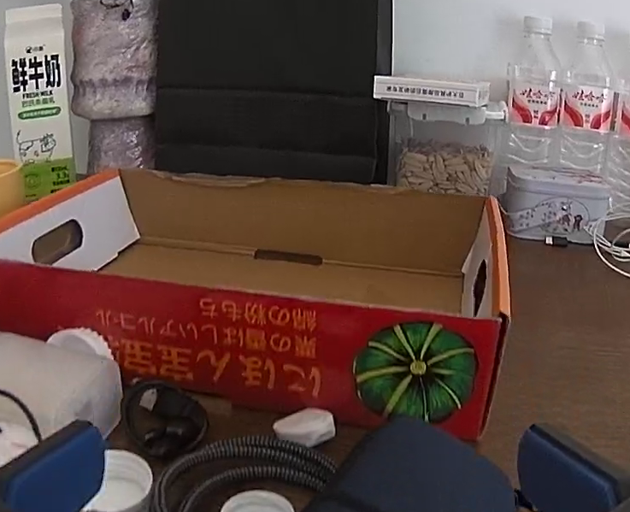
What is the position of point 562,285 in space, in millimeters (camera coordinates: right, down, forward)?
(207, 24, 505)

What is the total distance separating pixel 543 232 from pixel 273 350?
0.40 meters

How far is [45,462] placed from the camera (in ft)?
0.33

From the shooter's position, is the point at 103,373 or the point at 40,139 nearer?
the point at 103,373

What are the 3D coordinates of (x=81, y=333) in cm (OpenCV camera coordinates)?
(-12.3, 4.1, 31.9)

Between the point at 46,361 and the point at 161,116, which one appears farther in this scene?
the point at 161,116

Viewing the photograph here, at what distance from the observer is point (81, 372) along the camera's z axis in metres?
0.28

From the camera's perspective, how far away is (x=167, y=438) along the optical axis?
28.3cm

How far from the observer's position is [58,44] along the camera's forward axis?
659mm

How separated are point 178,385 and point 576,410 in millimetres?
223

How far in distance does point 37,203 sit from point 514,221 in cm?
44.3

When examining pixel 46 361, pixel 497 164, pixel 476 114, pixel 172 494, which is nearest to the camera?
pixel 172 494

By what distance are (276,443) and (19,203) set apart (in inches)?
15.43

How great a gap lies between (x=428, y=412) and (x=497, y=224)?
0.16m

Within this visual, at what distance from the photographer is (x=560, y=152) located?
66.2 cm

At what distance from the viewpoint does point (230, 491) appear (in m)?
0.26

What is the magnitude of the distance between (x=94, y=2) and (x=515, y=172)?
0.50 metres

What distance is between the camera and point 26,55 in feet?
2.13

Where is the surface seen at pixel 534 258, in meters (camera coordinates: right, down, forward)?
(0.202, 0.001, 0.562)

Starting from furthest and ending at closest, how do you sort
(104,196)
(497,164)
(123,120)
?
1. (123,120)
2. (497,164)
3. (104,196)

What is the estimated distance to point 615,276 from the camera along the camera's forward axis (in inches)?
20.63

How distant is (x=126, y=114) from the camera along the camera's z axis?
70.6cm

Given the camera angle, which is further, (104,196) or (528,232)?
(528,232)
